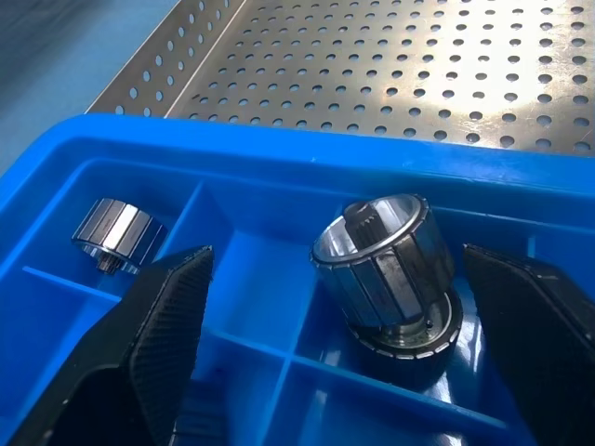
line length the point at column 331, row 30 to the metal roller located at column 386, row 268	8.3 in
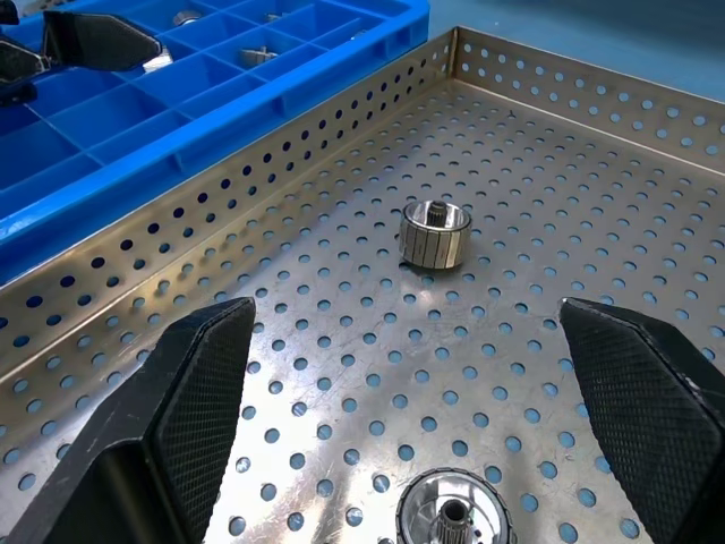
line length the point at column 511, row 79 to the point at column 492, row 217	5.4 in
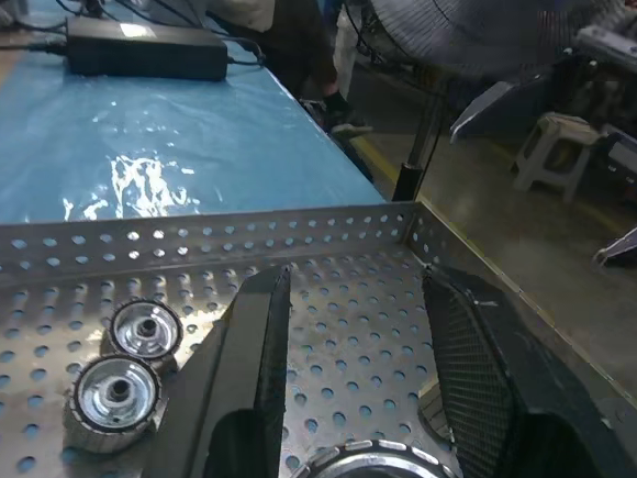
line length the point at column 357, row 312 to the point at column 97, row 209	7.9 in
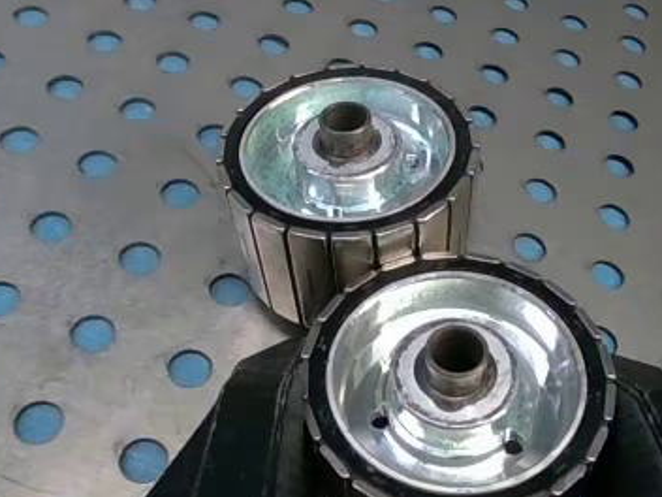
line length the point at column 162, row 379 to the metal roller located at column 456, row 413	2.1 in
